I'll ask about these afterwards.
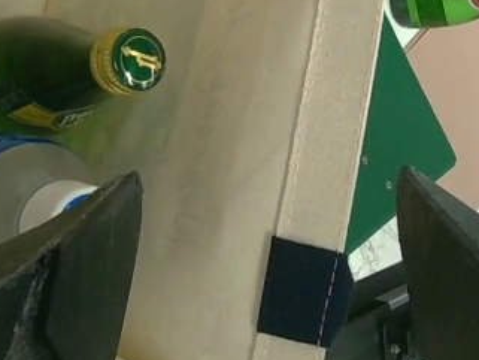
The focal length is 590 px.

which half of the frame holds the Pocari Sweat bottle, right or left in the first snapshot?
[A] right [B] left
[B] left

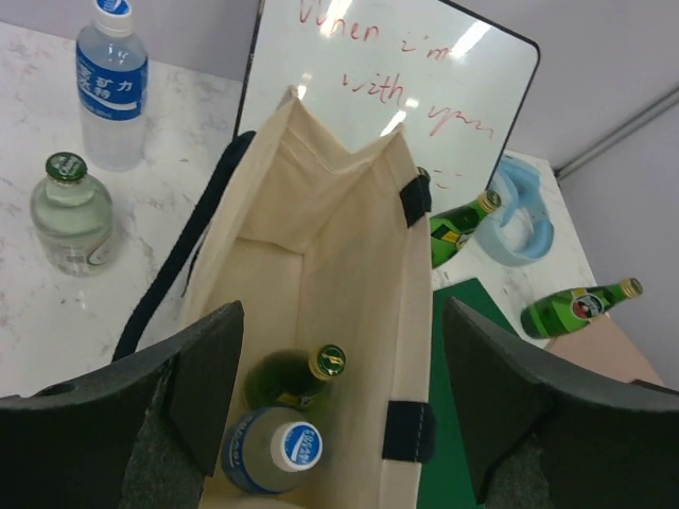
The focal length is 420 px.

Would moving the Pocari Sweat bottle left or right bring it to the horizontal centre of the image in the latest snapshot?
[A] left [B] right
[B] right

